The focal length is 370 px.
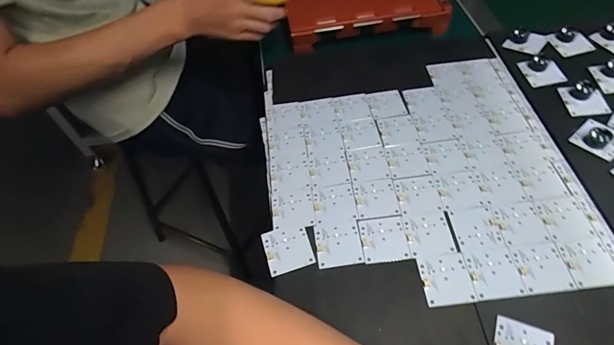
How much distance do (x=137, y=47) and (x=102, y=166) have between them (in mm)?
1096

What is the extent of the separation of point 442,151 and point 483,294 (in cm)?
16.7

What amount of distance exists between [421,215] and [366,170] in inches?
3.14

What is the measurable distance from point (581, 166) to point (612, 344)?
18.3 cm

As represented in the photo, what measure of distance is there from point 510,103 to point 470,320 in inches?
11.14

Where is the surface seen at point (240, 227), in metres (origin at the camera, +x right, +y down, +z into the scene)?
(-0.221, 0.187, 1.243)

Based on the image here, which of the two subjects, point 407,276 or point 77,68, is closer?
point 407,276

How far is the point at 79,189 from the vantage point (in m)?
1.487

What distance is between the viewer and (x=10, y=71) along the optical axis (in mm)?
492

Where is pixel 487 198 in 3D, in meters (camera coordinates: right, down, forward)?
(0.187, 0.027, 0.371)

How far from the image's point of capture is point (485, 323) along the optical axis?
29.7 cm

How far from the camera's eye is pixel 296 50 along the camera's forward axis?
567 millimetres

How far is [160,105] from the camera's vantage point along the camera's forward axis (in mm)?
626

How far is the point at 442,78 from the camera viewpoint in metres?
0.490

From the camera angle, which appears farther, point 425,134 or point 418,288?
point 425,134

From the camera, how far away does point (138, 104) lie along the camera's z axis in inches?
24.47

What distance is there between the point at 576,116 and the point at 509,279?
0.754 feet

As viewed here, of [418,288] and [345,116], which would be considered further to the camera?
[345,116]

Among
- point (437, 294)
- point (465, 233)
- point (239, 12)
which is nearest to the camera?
point (437, 294)

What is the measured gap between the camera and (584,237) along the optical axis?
0.334m

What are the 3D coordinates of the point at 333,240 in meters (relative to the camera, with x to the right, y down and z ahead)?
(0.027, 0.068, 0.362)

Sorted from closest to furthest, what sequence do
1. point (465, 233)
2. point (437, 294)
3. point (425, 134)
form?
point (437, 294) → point (465, 233) → point (425, 134)

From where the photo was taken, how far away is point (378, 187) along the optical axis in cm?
39.4
